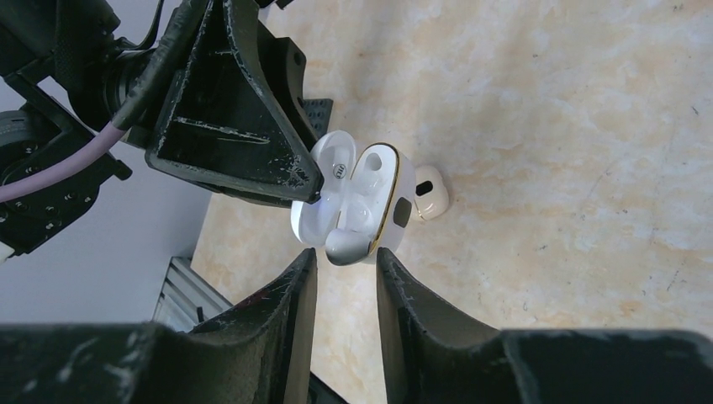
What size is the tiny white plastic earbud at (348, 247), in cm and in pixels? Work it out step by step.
Physical span ~ 1.8 cm
Edges: (325, 247), (369, 247)
Span in the image = 369 - 325 = 44 px
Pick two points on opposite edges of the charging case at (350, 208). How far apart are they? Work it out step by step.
Physical span ~ 5.6 cm
Edges: (333, 263), (372, 144)
Span in the image = sqrt((372 - 333)**2 + (263 - 144)**2) = 125 px
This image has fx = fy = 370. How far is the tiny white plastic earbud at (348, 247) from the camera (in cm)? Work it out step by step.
Depth = focal length * physical span / span in the image = 370 * 1.8 / 44 = 15.1 cm
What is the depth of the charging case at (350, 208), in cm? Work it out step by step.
Depth = focal length * physical span / span in the image = 370 * 5.6 / 125 = 16.6 cm
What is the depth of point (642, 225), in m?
0.269
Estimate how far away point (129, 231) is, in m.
0.609
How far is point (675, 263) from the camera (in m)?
0.255
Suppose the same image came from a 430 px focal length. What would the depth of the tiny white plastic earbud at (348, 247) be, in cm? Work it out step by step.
Depth = focal length * physical span / span in the image = 430 * 1.8 / 44 = 17.6 cm
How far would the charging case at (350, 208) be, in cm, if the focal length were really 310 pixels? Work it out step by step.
Depth = focal length * physical span / span in the image = 310 * 5.6 / 125 = 13.9 cm
